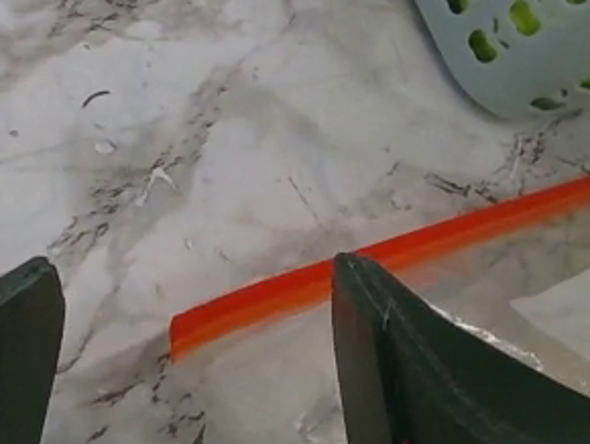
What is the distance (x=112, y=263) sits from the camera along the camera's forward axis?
9.12 inches

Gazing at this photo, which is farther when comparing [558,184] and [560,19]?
[558,184]

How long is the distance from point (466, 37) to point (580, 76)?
0.044m

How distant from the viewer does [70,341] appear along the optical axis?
0.218m

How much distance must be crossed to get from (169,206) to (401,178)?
0.319ft

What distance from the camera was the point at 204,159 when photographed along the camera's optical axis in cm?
25.8

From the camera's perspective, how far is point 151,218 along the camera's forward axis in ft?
0.795

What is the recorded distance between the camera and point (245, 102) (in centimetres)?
27.4

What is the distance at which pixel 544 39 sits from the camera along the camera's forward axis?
285 millimetres

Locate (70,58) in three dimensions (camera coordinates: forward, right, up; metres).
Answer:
(0.243, -0.071, 0.051)

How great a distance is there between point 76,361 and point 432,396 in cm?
15.3

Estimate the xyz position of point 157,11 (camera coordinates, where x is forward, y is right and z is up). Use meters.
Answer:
(0.266, -0.047, 0.072)

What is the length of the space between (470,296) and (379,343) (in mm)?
203

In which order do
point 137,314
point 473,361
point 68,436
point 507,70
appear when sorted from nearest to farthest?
1. point 473,361
2. point 68,436
3. point 137,314
4. point 507,70

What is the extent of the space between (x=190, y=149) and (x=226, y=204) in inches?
0.84

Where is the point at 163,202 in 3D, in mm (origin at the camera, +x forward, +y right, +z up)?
(246, -41, 6)

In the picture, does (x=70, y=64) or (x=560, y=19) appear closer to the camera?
(x=70, y=64)

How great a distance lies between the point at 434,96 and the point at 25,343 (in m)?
0.239

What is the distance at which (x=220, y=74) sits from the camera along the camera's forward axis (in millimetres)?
272

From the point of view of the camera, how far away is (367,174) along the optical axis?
294 mm

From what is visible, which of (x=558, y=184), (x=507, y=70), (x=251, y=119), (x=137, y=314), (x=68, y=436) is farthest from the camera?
(x=558, y=184)

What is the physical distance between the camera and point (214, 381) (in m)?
0.238

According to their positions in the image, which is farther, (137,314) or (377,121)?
(377,121)
